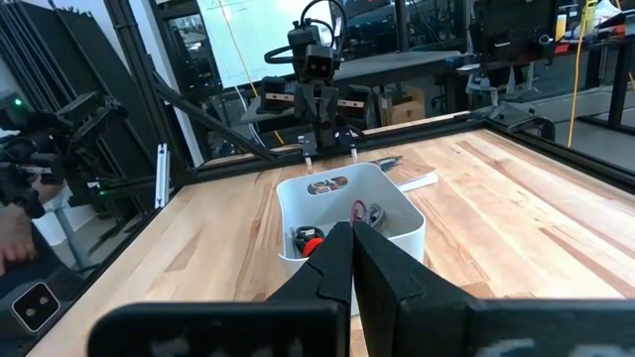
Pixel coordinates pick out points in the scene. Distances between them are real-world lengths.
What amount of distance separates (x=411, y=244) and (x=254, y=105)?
115.8cm

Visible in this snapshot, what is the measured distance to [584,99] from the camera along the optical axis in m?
3.20

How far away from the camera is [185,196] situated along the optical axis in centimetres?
69.8

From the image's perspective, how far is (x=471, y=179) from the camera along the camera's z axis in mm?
526

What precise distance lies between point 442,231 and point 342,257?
1.203 ft

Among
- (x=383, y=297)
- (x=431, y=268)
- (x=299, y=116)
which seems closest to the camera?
(x=383, y=297)

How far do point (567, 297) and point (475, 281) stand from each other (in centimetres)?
7.8

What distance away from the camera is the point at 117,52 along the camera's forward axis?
2.74 meters

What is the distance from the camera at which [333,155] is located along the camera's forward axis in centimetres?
75.2

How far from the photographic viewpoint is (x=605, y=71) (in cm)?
338.1

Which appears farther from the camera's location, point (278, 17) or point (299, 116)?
point (278, 17)

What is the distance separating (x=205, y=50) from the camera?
3.25 meters

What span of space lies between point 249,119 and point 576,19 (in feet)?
8.78

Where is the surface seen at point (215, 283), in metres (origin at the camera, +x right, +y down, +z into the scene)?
(-0.134, 0.127, 0.397)

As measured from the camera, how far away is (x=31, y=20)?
83.20 inches

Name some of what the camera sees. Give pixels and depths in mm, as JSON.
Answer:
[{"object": "tray", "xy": [345, 209], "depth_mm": 471}]

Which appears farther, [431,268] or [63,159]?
[63,159]

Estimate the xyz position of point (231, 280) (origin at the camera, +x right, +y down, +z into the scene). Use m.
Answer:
(-0.115, 0.124, 0.398)
